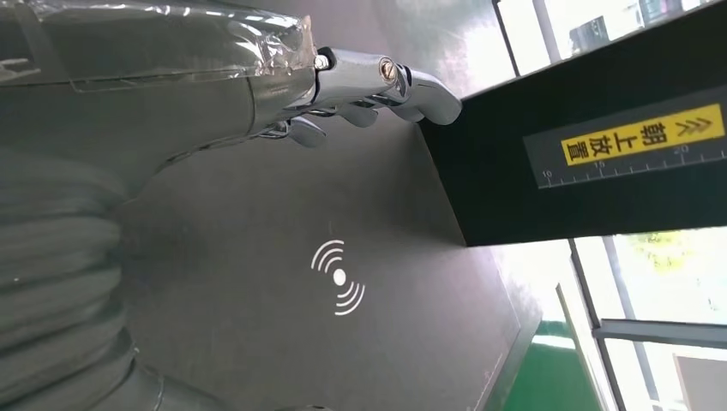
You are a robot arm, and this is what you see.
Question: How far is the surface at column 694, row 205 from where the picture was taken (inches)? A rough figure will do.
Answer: 10

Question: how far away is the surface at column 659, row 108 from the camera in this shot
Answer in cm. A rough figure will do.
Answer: 24

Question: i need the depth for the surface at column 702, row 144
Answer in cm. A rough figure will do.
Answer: 23

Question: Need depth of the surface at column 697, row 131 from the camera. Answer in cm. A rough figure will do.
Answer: 23

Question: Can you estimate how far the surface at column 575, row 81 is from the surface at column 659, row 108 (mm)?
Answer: 54

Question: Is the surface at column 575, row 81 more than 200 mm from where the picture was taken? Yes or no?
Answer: Yes

